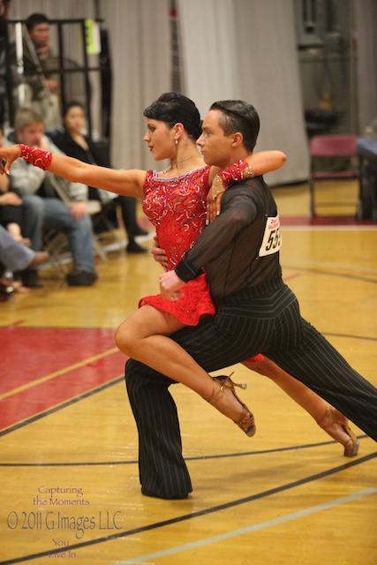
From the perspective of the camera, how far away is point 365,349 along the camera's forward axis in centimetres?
905

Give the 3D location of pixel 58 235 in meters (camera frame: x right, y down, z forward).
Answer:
(-1.24, -0.45, 14.12)

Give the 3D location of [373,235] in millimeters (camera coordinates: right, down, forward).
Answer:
(2110, -537, 16859)

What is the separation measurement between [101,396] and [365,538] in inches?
125

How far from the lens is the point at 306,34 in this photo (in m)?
28.7

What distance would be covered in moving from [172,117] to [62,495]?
149cm

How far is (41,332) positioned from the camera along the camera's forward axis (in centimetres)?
1039

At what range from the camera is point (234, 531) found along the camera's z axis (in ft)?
16.5

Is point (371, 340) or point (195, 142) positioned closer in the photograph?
point (195, 142)

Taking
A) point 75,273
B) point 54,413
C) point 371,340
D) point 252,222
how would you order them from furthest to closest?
point 75,273
point 371,340
point 54,413
point 252,222

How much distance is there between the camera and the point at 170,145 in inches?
222

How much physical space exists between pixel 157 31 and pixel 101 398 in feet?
49.1

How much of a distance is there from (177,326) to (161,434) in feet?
1.36

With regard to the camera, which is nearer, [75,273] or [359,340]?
[359,340]

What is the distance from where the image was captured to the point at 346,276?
42.9 ft

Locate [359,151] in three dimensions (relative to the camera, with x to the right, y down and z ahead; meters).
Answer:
(2.10, -1.61, 18.14)

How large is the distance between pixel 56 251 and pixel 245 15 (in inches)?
429

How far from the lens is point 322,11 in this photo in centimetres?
2868

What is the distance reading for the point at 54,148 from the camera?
1388 cm

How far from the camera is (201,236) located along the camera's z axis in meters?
4.99

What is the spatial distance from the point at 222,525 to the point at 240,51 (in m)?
19.2

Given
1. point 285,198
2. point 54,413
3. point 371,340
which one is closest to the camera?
point 54,413
